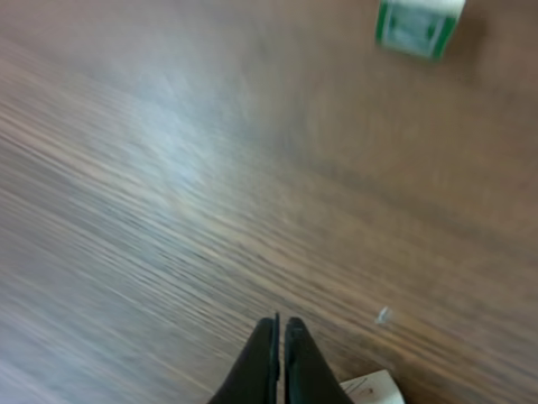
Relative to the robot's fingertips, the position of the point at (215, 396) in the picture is lower.
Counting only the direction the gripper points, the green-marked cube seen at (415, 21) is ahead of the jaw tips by 9 centimeters.
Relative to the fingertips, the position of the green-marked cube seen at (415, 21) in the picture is higher.
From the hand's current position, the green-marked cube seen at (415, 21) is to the right.
